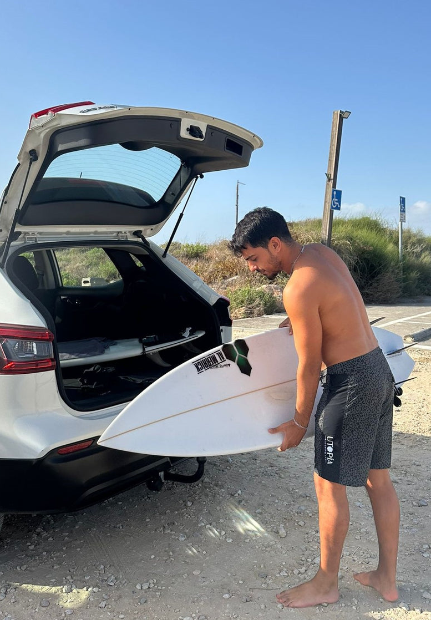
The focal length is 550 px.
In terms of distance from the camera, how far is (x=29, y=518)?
124 inches

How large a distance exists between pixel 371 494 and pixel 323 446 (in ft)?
1.43

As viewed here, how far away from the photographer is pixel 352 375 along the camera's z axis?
7.72 feet

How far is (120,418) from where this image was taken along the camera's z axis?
8.17 ft

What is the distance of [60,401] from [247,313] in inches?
350

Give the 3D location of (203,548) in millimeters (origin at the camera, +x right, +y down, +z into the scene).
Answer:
(-62, 1272, 2862)

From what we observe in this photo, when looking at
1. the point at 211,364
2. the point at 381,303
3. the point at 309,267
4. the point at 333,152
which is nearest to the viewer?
the point at 309,267

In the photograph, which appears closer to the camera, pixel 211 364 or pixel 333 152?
pixel 211 364

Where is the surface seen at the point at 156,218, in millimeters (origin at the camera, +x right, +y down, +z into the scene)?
(-384, -592, 3540)

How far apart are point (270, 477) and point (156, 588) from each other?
4.58 feet

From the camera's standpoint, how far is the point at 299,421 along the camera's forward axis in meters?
2.50

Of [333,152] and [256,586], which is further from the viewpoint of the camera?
[333,152]

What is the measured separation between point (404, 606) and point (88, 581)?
148 centimetres

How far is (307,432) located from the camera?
2846 millimetres

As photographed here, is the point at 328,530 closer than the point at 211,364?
Yes

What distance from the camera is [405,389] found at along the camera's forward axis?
6.05 metres

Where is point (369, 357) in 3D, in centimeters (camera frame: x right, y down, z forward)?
(67, 21, 239)

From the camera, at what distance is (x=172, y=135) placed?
8.74 ft

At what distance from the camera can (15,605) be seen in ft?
7.88

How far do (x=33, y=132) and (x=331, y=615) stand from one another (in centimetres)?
249

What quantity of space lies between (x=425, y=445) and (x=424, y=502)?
1.07m

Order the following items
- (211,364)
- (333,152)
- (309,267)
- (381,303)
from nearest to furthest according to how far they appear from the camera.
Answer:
(309,267) → (211,364) → (333,152) → (381,303)

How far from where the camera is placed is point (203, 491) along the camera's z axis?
3483mm
